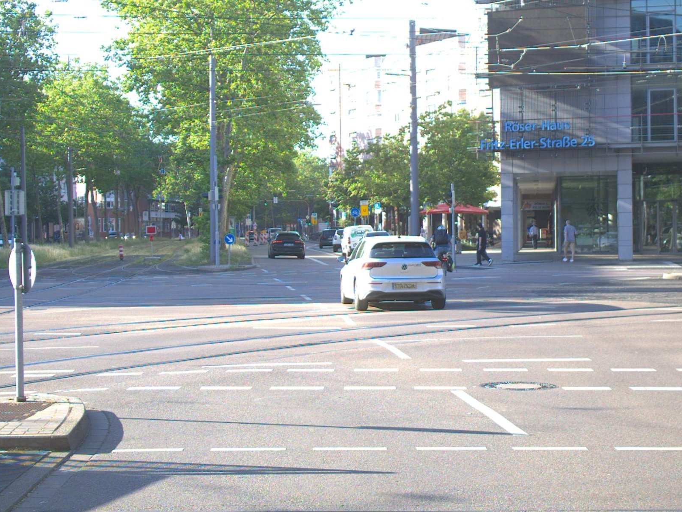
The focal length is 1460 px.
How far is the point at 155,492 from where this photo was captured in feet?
28.5

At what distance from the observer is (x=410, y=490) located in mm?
8677

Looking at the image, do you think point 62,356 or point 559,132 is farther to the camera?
point 559,132

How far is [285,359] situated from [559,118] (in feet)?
152

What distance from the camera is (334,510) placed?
809 cm

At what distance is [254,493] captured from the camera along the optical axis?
854cm

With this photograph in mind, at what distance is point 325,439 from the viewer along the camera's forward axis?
35.7 feet

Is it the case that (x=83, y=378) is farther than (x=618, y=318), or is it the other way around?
(x=618, y=318)

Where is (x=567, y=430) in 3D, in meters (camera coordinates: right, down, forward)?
(1.78, 1.36, 11.46)

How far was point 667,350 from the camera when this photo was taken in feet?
60.1

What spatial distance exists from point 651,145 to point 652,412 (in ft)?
166

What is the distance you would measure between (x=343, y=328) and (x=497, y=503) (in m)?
14.8

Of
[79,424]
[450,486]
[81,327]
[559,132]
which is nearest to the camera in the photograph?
[450,486]

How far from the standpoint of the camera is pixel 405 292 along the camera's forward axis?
27.2 m

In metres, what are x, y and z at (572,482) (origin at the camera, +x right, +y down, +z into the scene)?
(1.42, 1.38, 9.00)

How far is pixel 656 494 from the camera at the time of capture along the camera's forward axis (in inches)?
339

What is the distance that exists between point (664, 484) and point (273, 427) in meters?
3.64

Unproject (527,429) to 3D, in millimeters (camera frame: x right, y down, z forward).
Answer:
(1457, 1346, 11428)

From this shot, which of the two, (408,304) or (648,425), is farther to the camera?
(408,304)

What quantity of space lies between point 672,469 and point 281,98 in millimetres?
67670

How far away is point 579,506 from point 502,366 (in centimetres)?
838

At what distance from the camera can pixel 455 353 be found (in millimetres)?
18206

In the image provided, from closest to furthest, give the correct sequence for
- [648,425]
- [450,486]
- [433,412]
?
1. [450,486]
2. [648,425]
3. [433,412]
